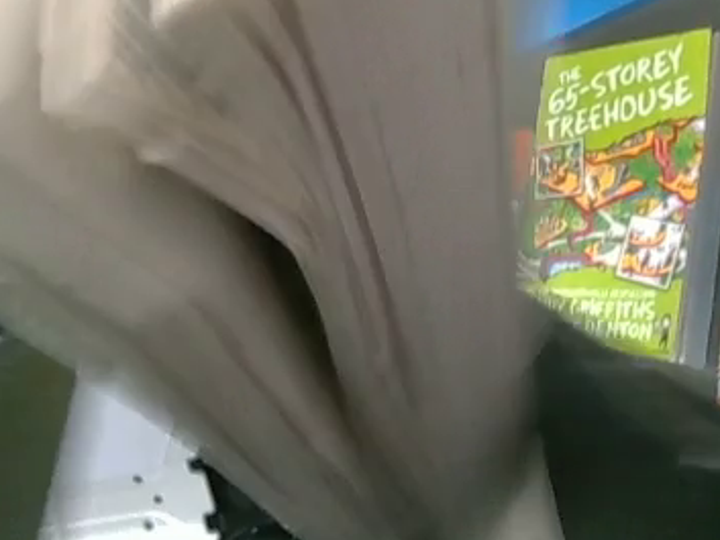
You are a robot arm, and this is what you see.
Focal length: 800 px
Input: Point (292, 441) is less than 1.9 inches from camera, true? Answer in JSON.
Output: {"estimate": false}
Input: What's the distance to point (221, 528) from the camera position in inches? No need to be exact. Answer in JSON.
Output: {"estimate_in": 22}
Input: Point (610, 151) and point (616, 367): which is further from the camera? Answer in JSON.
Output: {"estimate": "point (610, 151)"}
